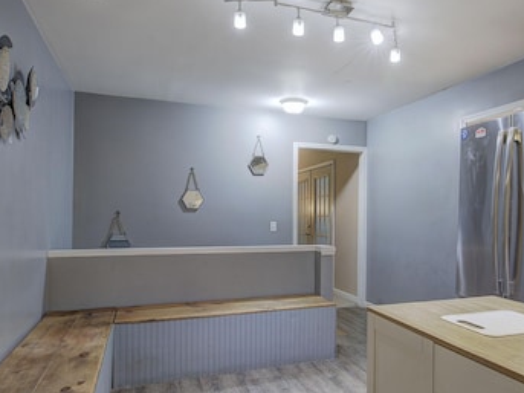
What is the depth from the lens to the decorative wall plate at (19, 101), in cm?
227.3
